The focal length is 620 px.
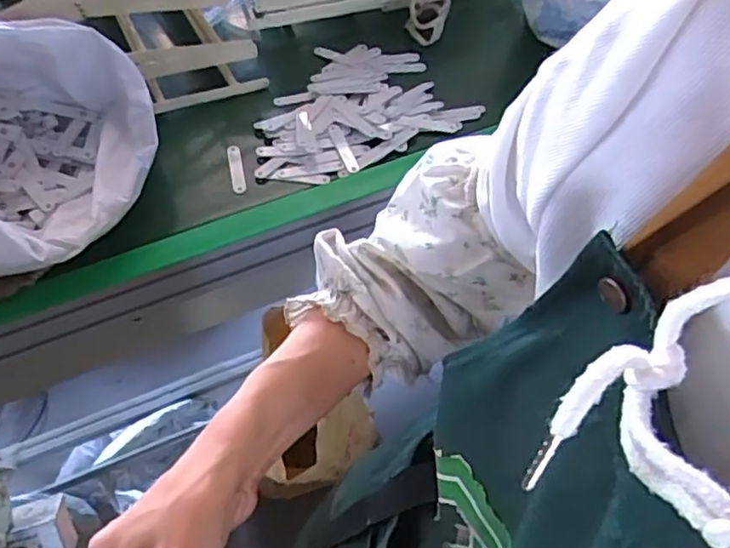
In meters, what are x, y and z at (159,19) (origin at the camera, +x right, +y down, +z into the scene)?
(-0.321, -0.395, 0.915)

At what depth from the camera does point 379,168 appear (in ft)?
2.660

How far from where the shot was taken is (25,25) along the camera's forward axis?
0.666 meters

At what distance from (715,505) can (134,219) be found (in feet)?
2.433

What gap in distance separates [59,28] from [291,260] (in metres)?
0.404

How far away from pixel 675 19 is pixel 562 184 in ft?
0.195

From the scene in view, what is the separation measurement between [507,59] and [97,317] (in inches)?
30.00

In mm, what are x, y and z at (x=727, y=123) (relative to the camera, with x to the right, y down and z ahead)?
(103, -44, 197)

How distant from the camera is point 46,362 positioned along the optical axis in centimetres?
76.3

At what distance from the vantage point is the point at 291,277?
86.5 cm

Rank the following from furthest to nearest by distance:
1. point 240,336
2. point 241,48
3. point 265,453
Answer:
point 240,336, point 241,48, point 265,453

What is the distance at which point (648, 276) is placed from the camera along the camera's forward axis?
0.711 ft

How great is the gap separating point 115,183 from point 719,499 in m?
0.648

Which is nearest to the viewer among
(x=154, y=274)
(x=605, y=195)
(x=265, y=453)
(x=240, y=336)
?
(x=605, y=195)

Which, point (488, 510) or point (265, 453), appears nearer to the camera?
point (488, 510)

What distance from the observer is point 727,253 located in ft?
0.670

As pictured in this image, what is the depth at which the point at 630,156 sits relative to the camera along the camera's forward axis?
0.699 feet

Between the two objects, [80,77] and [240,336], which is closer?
[80,77]

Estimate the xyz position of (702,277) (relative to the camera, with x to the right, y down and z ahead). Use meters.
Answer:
(0.102, 0.001, 0.209)

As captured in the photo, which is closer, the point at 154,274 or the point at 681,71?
the point at 681,71

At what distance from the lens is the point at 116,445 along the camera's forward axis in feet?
4.262

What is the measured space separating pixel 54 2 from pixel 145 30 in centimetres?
15.5

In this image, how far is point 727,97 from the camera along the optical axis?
0.195 metres
